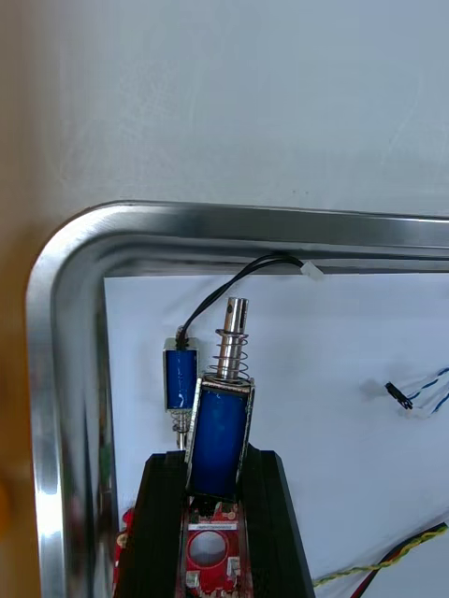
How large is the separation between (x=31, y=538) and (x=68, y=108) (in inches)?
7.92

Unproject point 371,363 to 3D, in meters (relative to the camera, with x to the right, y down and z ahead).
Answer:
(0.077, 0.036, 0.182)

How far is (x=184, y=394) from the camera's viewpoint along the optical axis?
6.19 inches

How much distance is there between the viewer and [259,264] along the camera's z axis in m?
0.16

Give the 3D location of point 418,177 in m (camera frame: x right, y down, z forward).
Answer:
(0.093, -0.052, 0.168)

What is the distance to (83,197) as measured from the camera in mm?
153

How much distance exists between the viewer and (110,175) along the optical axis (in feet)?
0.50

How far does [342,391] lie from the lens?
0.18m

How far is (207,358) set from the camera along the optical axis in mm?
170

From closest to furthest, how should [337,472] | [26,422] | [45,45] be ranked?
[45,45], [26,422], [337,472]

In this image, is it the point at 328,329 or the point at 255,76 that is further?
the point at 328,329

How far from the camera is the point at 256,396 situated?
0.582 ft

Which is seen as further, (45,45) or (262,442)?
(262,442)

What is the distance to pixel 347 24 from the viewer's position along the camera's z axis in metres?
0.15

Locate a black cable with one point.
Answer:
(220, 291)

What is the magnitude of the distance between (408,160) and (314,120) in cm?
4.8

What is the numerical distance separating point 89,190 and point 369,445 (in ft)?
0.61

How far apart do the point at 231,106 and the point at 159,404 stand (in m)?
0.14
